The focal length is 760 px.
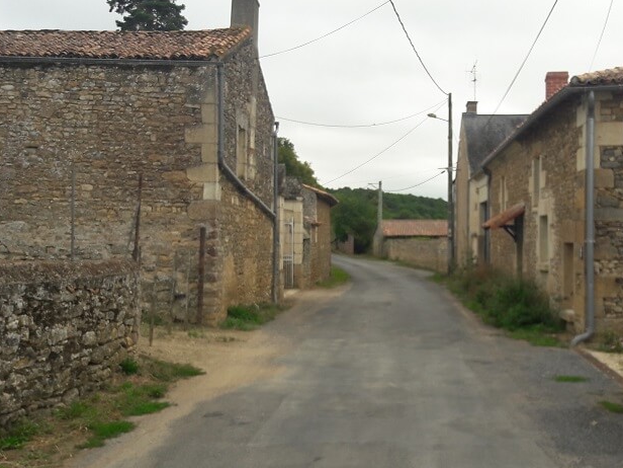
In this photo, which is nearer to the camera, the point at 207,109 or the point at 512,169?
the point at 207,109

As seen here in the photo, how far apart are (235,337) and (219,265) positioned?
5.29 feet

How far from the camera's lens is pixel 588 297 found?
468 inches

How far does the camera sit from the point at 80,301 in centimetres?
752

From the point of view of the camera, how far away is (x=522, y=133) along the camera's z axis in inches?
658

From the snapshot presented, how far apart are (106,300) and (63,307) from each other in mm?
1135

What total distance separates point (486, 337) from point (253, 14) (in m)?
9.46

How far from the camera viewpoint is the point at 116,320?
8.54 meters

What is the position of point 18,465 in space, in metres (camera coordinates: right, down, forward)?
(-2.04, 1.62, 5.61)

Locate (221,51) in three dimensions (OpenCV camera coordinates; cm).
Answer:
(-162, -334, 1410)

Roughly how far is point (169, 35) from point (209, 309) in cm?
548

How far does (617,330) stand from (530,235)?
5.36m

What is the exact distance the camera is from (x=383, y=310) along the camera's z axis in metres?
18.5

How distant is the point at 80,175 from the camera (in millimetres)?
14134

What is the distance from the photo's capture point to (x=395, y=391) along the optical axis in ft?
27.9

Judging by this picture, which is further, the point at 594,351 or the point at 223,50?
the point at 223,50

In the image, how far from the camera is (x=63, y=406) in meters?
7.00

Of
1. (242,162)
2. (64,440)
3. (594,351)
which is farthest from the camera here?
(242,162)

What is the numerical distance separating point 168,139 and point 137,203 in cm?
127

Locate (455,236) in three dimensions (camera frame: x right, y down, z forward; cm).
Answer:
(678, 12, 3539)

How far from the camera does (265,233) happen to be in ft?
63.7

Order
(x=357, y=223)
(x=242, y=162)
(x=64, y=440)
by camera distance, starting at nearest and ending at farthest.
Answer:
1. (x=64, y=440)
2. (x=242, y=162)
3. (x=357, y=223)

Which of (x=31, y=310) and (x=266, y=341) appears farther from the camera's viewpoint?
(x=266, y=341)
